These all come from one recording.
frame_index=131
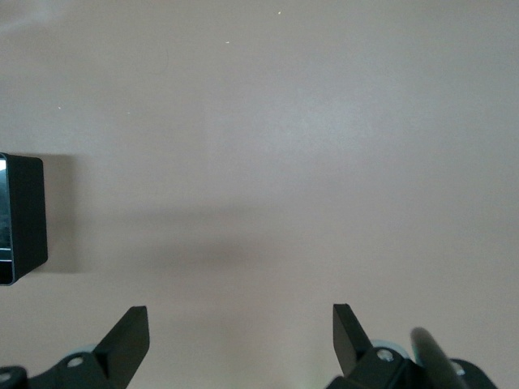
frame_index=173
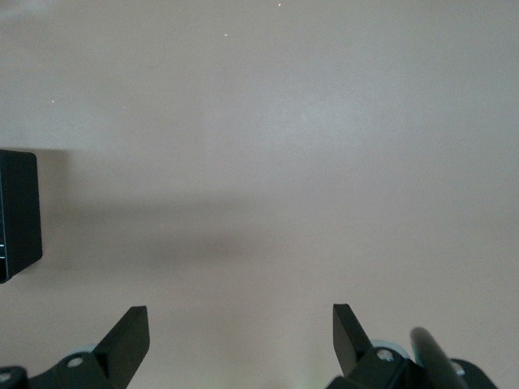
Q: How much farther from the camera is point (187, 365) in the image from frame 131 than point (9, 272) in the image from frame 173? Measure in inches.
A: 5.4 inches
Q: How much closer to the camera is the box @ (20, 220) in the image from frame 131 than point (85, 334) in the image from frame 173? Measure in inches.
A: 4.5 inches
